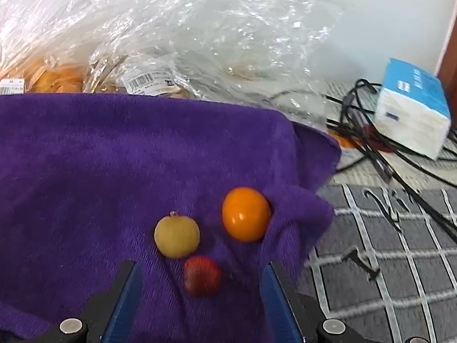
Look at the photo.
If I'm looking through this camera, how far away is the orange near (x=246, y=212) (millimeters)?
182 millimeters
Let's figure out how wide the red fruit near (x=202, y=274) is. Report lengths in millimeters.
20 millimeters
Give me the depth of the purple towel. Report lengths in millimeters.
230 millimeters
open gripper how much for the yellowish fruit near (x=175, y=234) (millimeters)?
28 millimeters
